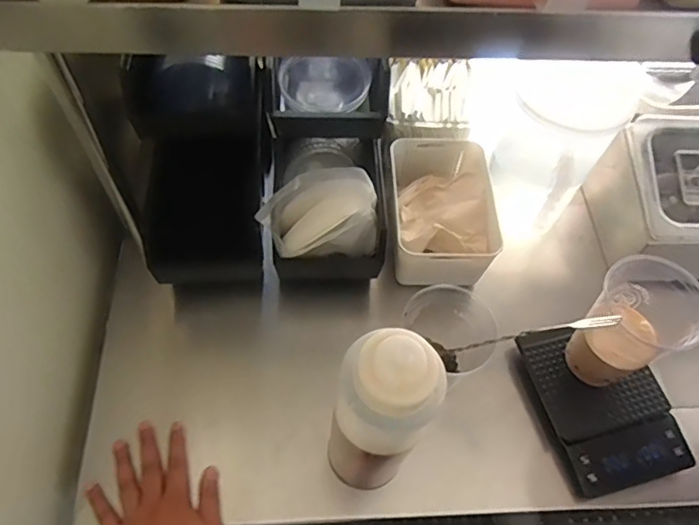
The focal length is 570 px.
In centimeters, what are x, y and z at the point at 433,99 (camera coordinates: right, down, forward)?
(10.9, -21.2, 73.7)

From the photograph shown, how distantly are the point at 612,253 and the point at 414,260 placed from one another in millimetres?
275

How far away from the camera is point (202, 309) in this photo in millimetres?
734

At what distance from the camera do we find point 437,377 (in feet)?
1.270

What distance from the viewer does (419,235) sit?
0.658 metres

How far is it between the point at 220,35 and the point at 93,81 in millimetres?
140

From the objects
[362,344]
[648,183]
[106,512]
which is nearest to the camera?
[362,344]

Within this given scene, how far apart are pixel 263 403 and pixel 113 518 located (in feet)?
2.189

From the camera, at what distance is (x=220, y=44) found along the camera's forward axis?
606 mm

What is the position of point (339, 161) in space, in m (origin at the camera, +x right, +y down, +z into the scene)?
(-0.012, -0.125, 0.705)

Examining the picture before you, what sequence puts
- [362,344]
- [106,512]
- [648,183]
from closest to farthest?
[362,344], [106,512], [648,183]

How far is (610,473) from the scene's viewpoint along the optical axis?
58.7 centimetres

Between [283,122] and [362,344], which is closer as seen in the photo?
[362,344]

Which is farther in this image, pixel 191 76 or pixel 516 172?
pixel 516 172

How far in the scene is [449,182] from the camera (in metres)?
0.734

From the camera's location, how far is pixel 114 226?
0.699m

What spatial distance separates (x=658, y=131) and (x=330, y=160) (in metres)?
0.402

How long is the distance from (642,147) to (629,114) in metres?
0.077

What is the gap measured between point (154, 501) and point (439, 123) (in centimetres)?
52.9

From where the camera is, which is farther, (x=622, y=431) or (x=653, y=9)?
(x=622, y=431)

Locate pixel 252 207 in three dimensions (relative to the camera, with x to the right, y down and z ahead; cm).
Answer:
(-11.2, -6.3, 65.2)

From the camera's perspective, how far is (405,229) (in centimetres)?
67.5

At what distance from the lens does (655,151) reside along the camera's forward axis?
0.687 meters
